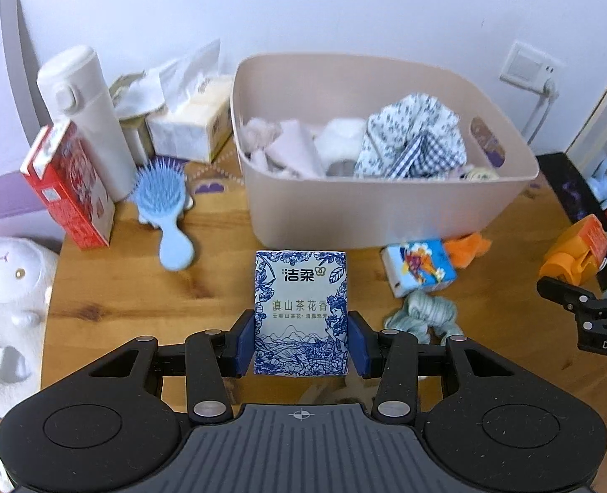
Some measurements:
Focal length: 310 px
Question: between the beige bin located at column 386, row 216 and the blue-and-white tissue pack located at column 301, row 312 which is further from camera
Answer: The more distant is the beige bin.

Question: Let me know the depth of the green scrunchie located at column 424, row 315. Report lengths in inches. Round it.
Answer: Somewhere near 10 in.

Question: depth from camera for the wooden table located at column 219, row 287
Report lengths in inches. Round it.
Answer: 11 in or so.

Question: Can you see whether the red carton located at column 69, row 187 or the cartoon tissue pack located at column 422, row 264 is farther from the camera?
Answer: That's the cartoon tissue pack.

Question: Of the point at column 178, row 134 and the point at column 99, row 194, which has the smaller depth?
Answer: Looks like the point at column 99, row 194.

